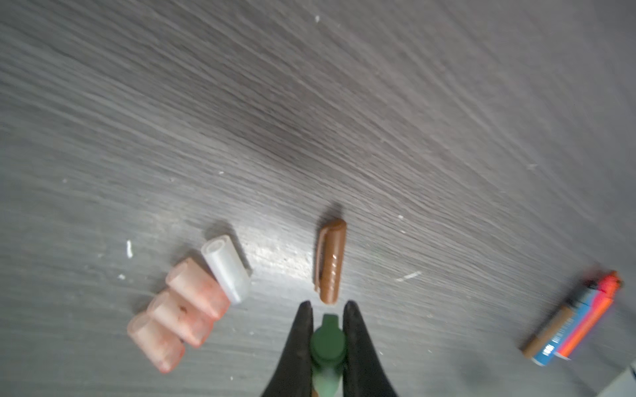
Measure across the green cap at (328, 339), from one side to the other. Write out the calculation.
Real size ≈ 1.1 cm
Edges: (310, 341), (345, 339)
Size in pixels = √((345 - 310)² + (341 - 339)²) = 35 px
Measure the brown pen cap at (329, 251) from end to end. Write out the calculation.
Real size ≈ 5.5 cm
Edges: (323, 301), (334, 220)
Size in pixels = √((334 - 323)² + (301 - 220)²) = 82 px
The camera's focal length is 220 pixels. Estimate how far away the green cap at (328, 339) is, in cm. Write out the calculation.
Distance = focal length · real size / size in pixels = 220 · 1.1 / 35 = 6.9 cm
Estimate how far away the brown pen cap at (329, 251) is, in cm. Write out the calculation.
Distance = focal length · real size / size in pixels = 220 · 5.5 / 82 = 14.8 cm
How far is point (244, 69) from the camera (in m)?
0.102
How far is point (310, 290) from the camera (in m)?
0.160
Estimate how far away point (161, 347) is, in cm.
13.2
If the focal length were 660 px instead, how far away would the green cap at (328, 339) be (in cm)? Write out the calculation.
Distance = focal length · real size / size in pixels = 660 · 1.1 / 35 = 20.7 cm
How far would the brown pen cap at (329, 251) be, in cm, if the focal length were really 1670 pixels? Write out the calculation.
Distance = focal length · real size / size in pixels = 1670 · 5.5 / 82 = 112.0 cm
